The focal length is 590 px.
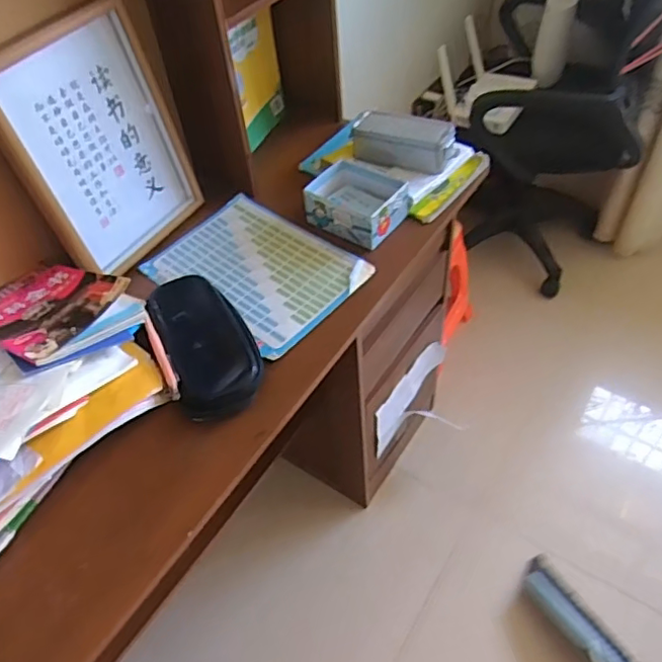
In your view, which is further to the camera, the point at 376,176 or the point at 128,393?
the point at 376,176

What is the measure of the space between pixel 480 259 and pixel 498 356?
1.350 feet

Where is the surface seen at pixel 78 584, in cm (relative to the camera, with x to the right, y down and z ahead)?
(-24.6, 24.7, 57.5)

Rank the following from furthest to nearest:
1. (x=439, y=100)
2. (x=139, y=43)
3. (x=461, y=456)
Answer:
1. (x=439, y=100)
2. (x=461, y=456)
3. (x=139, y=43)

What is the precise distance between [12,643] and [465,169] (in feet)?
2.79

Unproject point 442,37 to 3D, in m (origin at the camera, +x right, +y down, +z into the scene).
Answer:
(0.337, -0.883, 1.778)

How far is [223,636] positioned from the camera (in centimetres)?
118.6

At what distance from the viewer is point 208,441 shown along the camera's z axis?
0.66 meters

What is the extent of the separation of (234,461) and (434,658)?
2.567 feet

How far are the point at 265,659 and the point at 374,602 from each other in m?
0.24

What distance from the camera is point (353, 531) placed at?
51.09 inches

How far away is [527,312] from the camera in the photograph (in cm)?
206.4

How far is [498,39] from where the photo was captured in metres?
1.74

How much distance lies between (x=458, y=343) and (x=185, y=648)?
139.7 cm

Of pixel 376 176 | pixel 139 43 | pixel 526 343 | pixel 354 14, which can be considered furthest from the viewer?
pixel 526 343

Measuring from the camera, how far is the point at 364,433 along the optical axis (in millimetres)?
1121

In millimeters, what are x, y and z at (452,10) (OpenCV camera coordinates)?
(359, -942, 1735)

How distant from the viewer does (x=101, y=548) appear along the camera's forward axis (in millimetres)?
591

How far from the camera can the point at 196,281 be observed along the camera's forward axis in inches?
31.12

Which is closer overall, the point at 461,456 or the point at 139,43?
the point at 139,43

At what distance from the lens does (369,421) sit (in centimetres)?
110.9

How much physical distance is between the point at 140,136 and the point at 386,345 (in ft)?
1.68

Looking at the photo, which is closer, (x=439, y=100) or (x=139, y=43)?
(x=139, y=43)
